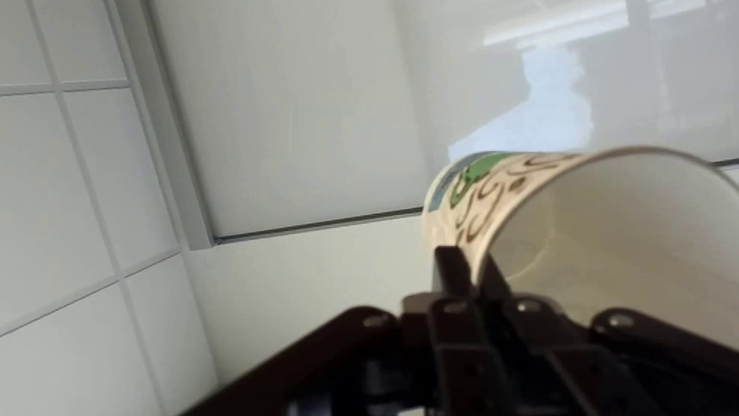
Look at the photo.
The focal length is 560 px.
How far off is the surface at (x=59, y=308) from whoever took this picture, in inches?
About 71.7 inches.
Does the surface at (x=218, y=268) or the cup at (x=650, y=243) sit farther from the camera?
The surface at (x=218, y=268).
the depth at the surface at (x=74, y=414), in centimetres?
About 182.7 centimetres.
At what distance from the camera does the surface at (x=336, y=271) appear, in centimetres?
About 206.5 centimetres.
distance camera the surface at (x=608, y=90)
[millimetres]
About 1617 millimetres.
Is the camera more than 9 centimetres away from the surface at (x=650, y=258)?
Yes.
